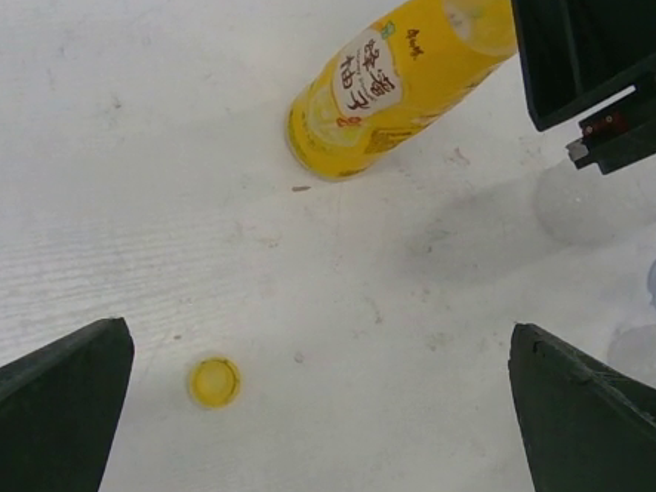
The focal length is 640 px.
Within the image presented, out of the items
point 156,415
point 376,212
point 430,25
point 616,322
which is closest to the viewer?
point 430,25

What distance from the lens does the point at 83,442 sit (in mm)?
122

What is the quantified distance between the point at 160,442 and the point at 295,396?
0.279 feet

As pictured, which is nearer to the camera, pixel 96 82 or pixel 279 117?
pixel 96 82

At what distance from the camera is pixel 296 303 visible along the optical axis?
412 millimetres

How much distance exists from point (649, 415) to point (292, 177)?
0.351m

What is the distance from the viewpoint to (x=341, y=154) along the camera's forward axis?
38.8cm

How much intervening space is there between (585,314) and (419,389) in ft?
0.506

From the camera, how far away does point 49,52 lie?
0.387 metres

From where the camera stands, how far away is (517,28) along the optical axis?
9.38 inches

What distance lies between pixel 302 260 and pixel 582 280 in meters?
0.227

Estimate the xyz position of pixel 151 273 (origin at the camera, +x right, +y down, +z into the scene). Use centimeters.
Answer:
(-10.5, 1.7, 38.5)

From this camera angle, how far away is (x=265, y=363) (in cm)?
39.9

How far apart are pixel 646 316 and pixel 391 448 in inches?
9.65

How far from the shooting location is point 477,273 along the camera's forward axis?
461 mm

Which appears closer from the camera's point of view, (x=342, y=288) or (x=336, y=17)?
(x=342, y=288)

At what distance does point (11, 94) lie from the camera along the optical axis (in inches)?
14.77

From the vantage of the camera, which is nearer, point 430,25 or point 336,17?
point 430,25

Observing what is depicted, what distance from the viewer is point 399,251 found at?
17.43 inches

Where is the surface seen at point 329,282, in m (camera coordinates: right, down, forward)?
(0.001, 0.024, 0.422)

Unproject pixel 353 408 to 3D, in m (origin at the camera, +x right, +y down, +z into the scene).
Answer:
(0.017, 0.105, 0.412)

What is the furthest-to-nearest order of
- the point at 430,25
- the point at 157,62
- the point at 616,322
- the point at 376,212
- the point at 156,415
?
the point at 616,322 > the point at 376,212 > the point at 157,62 > the point at 156,415 > the point at 430,25

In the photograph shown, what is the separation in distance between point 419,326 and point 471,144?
144 mm
